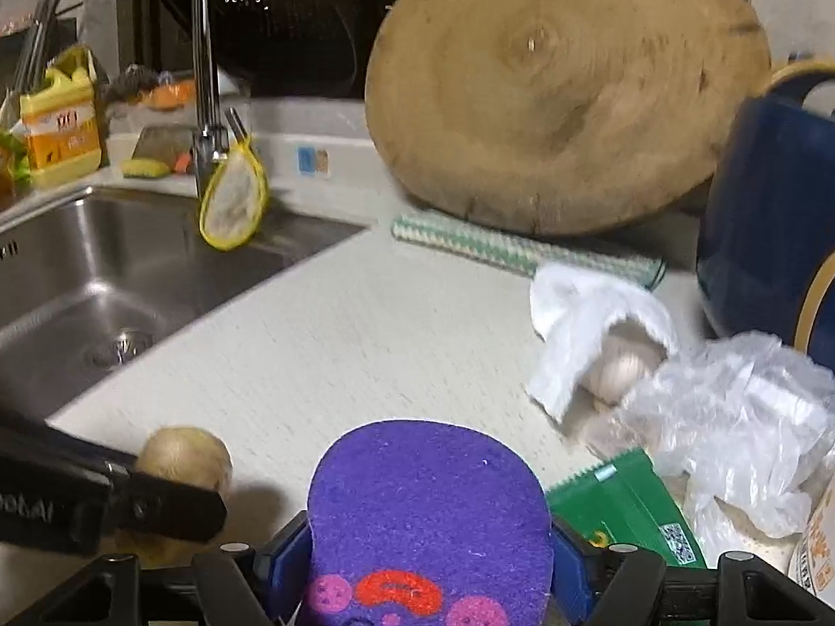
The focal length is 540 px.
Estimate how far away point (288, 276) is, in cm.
40.4
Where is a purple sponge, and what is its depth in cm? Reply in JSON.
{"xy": [429, 520], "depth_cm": 12.4}
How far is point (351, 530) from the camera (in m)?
0.121
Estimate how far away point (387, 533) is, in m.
0.121
